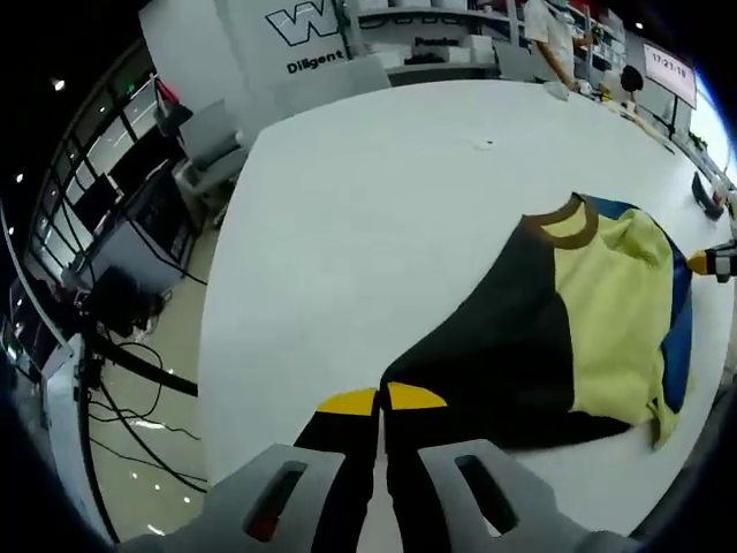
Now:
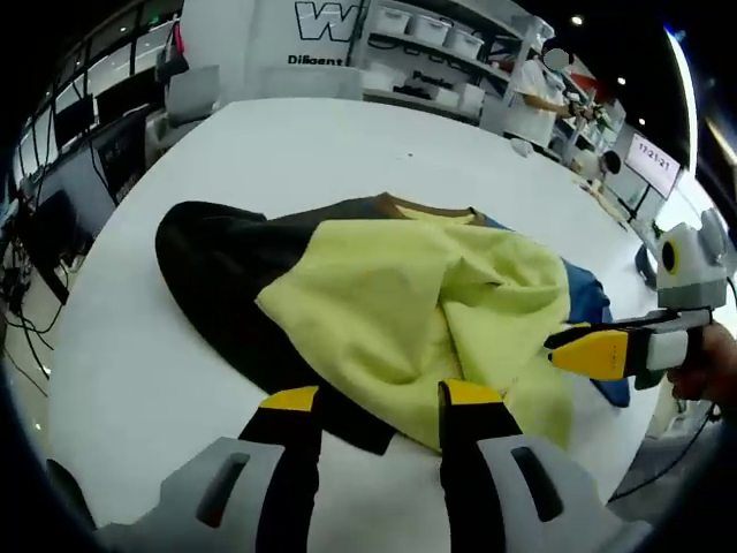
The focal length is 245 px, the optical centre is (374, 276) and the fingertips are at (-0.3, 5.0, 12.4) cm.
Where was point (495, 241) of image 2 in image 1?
[625, 231]
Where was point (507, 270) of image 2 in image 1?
[636, 251]
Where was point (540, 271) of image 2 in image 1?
[654, 242]
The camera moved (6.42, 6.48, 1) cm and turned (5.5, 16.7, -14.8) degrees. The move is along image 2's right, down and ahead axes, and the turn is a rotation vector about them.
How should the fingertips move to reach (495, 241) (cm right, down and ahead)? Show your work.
In image 1: (625, 231)
Lens distortion: too large to triangulate
Depth by eye ≈ 21.2 cm
Right of the camera ≈ 11.6 cm
Down from the camera ≈ -3.3 cm
Offset = (right, down, depth) − fingertips = (11.6, -3.3, 21.2) − (-0.3, 5.0, 12.4) = (11.9, -8.3, 8.8) cm
Between the fingers? no
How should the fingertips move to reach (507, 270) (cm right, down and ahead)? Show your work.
In image 1: (636, 251)
Lens distortion: too large to triangulate
Depth by eye ≈ 20.8 cm
Right of the camera ≈ 12.6 cm
Down from the camera ≈ -0.6 cm
Offset = (right, down, depth) − fingertips = (12.6, -0.6, 20.8) − (-0.3, 5.0, 12.4) = (12.9, -5.6, 8.4) cm
Between the fingers? no
